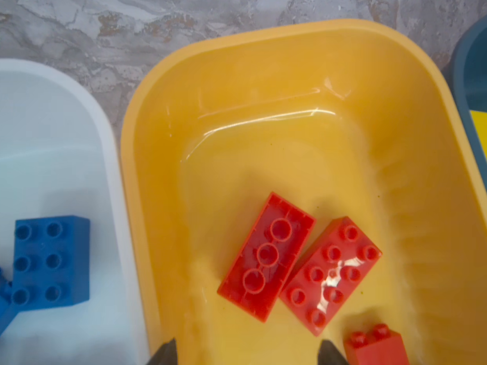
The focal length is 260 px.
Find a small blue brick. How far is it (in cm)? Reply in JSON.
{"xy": [51, 240], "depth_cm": 14.9}
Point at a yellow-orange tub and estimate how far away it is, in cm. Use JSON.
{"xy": [314, 112], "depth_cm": 19.0}
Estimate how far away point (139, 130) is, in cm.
12.1
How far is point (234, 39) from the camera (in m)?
0.128
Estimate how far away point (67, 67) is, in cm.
18.8
